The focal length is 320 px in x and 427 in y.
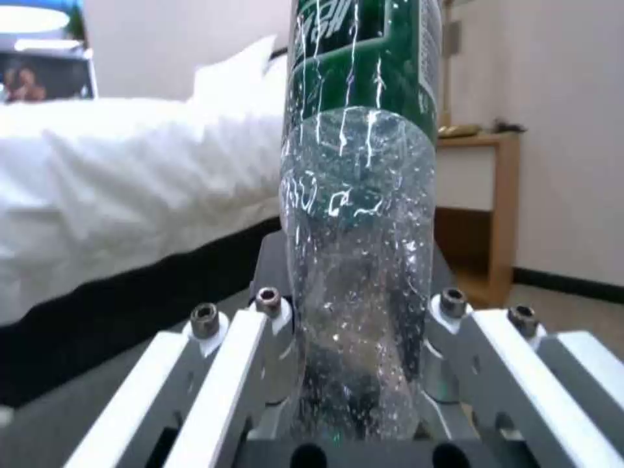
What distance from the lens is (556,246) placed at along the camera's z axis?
1.128 meters

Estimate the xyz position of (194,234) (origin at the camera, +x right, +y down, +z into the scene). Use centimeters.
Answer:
(-25.6, -0.3, 67.8)

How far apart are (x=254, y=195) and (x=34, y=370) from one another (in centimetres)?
48.5

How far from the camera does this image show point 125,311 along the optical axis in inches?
25.11

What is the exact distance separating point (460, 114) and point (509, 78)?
0.189 metres

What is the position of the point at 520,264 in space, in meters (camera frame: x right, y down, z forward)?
(0.792, 0.081, 1.215)

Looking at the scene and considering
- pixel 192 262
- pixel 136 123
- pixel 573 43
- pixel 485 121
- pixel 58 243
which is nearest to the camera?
pixel 58 243

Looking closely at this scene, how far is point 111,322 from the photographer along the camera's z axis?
0.620 metres

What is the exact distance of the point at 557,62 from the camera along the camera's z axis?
106.5 cm

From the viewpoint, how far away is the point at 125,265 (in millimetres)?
591

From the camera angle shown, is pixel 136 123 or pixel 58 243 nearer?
pixel 58 243

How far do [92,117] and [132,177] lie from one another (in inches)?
3.77

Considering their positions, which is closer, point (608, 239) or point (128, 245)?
point (128, 245)

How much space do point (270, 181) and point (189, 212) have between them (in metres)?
0.238

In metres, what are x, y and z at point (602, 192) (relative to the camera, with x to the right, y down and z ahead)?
(0.938, -0.107, 1.031)

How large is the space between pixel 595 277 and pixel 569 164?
0.299 m

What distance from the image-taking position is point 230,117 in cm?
75.0

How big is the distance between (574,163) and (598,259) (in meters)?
0.254

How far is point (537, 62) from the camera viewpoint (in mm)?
1103

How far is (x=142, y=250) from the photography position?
0.604 meters

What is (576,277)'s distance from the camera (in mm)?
1100

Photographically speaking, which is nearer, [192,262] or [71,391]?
[71,391]

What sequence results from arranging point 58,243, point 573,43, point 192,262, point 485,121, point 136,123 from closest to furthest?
point 58,243 < point 136,123 < point 192,262 < point 573,43 < point 485,121
